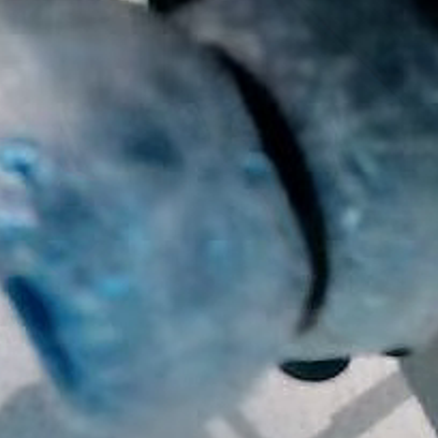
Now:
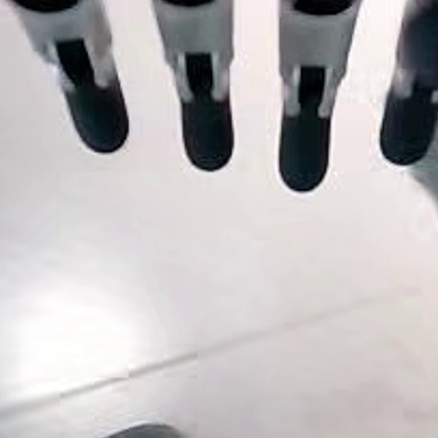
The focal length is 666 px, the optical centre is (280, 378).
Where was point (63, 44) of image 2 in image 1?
moved
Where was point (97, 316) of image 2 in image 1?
out of view
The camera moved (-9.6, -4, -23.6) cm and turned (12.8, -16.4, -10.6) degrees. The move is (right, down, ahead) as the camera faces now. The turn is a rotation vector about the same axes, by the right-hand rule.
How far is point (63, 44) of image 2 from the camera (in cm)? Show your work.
Same point in image 1: it moved, so can't triangulate
Depth ≈ 13.8 cm
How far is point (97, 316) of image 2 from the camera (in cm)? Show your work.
Same point in image 1: out of view, so can't triangulate
Depth ≈ 62.8 cm
